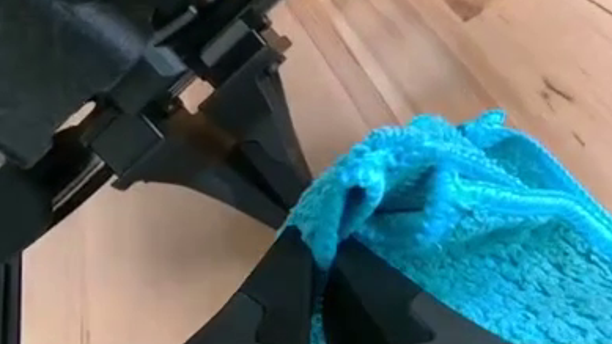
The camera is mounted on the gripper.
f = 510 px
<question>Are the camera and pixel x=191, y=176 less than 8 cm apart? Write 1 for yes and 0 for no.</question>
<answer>0</answer>
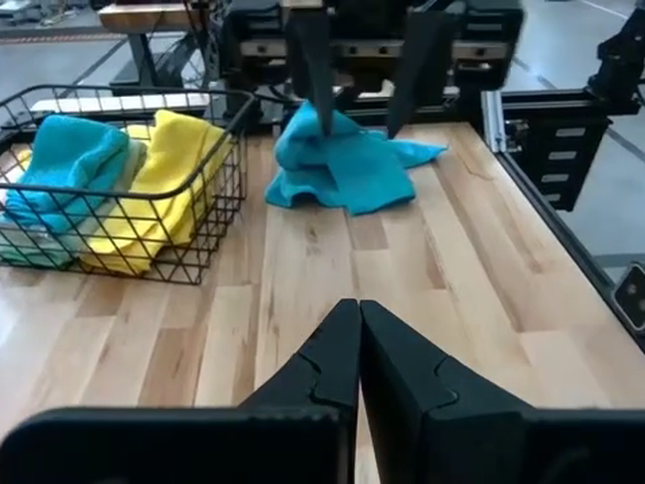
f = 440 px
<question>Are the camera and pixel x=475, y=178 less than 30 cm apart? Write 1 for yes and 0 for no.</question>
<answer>0</answer>
